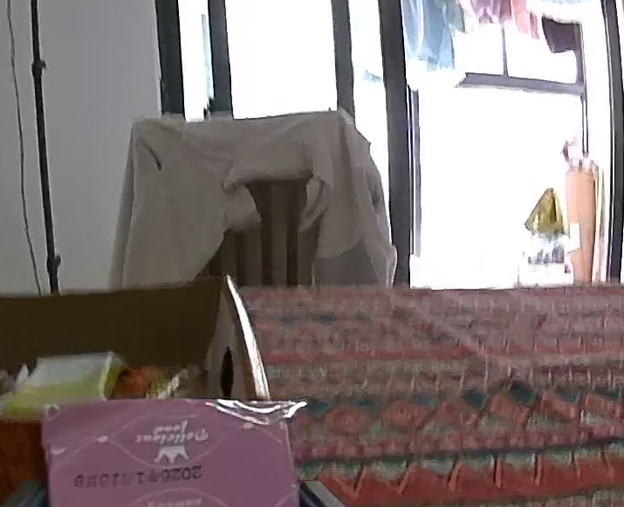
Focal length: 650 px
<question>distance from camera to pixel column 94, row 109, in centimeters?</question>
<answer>187.5 cm.</answer>
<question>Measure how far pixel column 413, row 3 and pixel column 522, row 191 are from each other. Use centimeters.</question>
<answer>168.1 cm.</answer>
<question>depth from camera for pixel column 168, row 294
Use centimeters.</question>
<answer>43.3 cm.</answer>
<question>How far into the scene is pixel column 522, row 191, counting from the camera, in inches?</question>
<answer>148.4 in.</answer>
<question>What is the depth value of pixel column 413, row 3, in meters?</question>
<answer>2.443 m.</answer>
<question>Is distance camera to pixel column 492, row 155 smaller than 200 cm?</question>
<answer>Nope.</answer>
